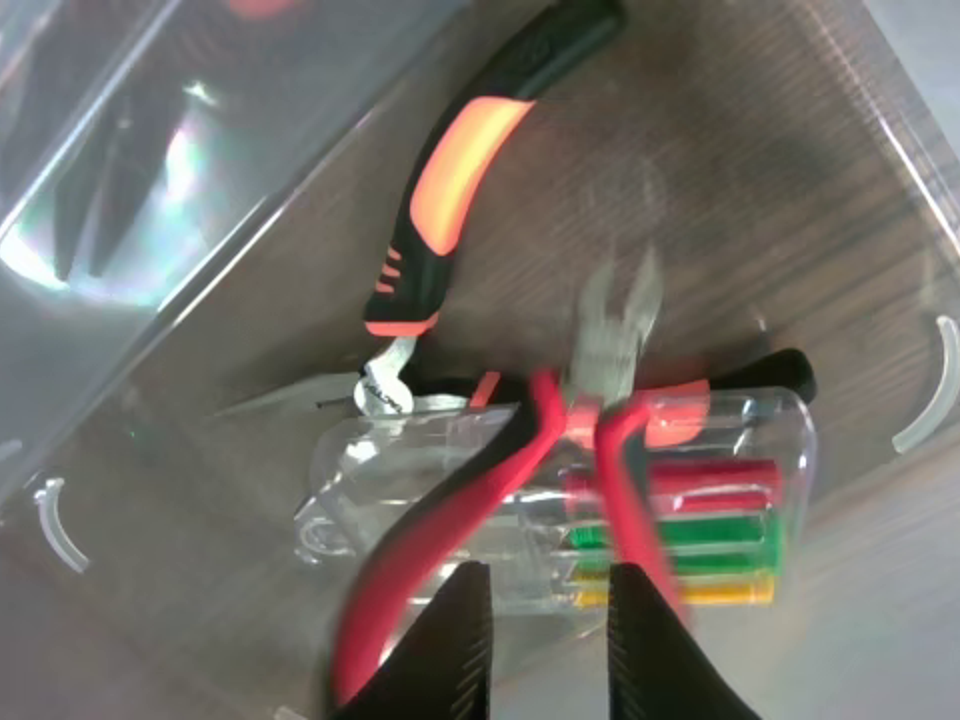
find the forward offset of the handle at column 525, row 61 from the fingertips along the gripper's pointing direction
0.077 meters.

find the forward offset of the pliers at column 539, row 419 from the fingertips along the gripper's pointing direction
0.071 meters.

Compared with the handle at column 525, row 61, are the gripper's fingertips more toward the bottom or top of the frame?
Bottom.

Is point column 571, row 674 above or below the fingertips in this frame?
Below.

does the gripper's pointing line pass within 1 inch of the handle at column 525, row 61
No.

